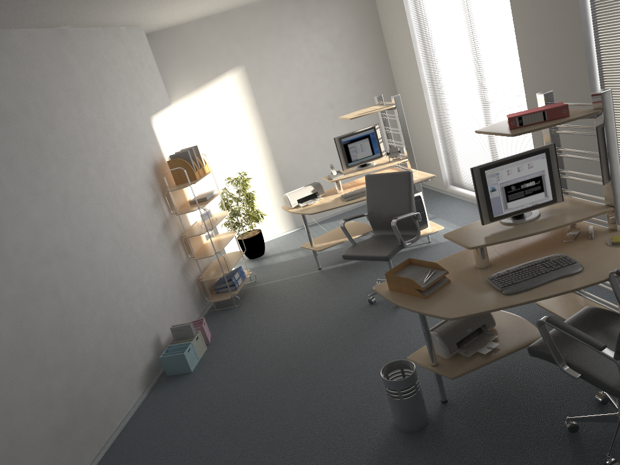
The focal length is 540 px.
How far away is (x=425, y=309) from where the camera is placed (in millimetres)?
2993

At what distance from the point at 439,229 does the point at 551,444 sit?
309cm

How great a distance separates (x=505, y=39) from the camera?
5.19 meters

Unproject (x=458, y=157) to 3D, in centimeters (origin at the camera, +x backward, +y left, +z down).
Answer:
(-665, -183, -93)

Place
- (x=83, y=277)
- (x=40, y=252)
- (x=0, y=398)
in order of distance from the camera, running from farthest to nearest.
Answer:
(x=83, y=277)
(x=40, y=252)
(x=0, y=398)

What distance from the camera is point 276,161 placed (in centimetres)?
730

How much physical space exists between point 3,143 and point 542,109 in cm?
346

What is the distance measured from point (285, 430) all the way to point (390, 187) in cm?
228

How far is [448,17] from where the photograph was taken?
5.77m

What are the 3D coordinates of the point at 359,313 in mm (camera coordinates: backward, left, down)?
(-4735, -435, 718)

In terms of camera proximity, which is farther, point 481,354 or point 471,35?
point 471,35

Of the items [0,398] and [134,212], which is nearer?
[0,398]

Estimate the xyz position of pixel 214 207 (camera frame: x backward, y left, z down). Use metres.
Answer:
(-7.22, 1.28, -0.33)

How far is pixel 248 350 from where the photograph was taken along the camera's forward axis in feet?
15.4

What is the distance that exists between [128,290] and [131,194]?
3.00 ft

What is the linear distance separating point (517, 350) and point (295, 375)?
169cm

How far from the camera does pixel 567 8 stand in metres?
4.08

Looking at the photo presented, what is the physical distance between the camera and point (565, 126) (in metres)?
3.33

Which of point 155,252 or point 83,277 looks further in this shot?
point 155,252

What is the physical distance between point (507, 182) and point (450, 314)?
0.95m

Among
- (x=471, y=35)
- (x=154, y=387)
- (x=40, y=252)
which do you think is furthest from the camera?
(x=471, y=35)

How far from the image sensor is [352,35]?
7171mm

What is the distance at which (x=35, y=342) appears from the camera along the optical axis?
3530 mm
